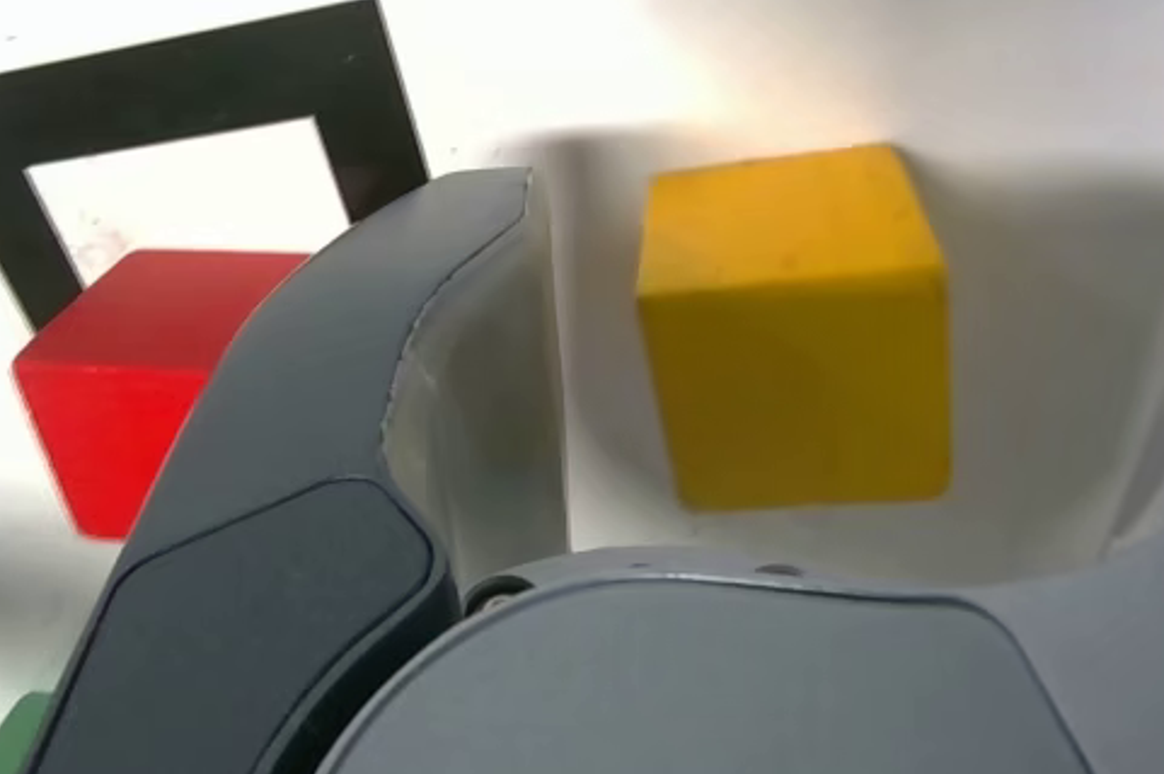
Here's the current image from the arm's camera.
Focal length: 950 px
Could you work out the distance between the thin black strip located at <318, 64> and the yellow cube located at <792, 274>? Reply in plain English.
3.5in
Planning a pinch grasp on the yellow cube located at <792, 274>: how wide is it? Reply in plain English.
My estimate is 1.5in.
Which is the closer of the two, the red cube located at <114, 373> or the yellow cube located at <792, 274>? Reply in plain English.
The yellow cube is closest.
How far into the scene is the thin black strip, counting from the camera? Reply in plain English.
That's 6.4in.
